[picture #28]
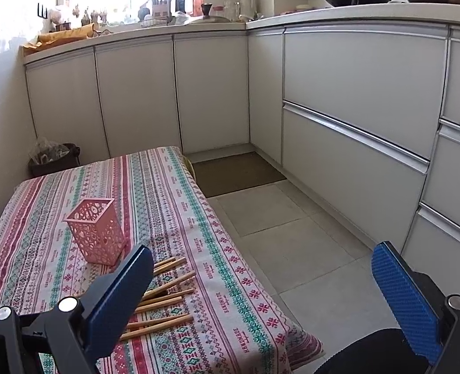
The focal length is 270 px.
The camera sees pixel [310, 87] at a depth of 89.5 centimetres.
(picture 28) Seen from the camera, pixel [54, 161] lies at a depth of 99.7 centimetres.
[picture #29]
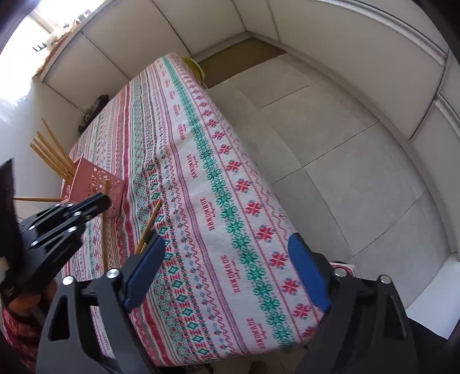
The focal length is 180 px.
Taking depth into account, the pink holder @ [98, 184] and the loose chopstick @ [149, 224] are 11.4 centimetres apart.
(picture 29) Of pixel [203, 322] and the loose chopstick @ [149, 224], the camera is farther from the loose chopstick @ [149, 224].
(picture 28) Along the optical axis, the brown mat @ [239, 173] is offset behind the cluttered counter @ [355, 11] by 84.9 centimetres.
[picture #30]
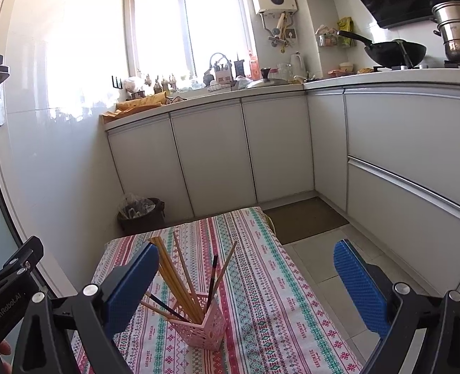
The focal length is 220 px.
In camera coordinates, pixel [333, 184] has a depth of 112.0 centimetres.
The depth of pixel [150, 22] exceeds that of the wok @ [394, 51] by 86.9 centimetres.
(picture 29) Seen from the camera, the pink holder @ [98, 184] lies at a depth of 22.6 centimetres.
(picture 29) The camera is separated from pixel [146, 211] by 23.6 centimetres.
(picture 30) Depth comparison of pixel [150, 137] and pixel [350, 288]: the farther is pixel [150, 137].
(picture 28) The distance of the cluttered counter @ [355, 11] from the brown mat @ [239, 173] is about 98.2 centimetres.
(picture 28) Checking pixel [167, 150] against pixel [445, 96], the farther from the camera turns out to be pixel [167, 150].
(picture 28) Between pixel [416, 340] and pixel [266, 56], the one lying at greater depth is pixel [266, 56].
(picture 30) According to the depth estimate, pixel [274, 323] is 36.2 centimetres from the camera.
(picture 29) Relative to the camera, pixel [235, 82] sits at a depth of 73.6 centimetres.
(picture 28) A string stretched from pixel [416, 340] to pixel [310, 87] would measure 95.7 centimetres.
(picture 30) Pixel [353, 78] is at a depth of 68.1 centimetres.
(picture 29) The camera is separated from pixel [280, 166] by 51.9 centimetres.
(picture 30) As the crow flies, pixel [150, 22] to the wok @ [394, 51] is 187.6 centimetres.
